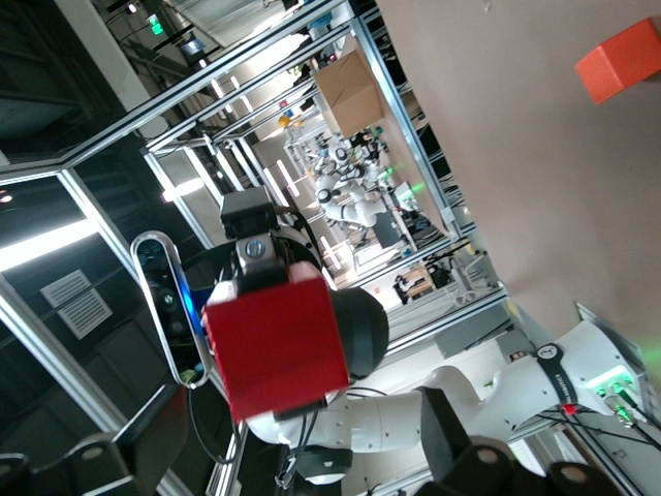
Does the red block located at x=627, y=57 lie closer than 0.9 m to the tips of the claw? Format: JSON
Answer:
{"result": true}
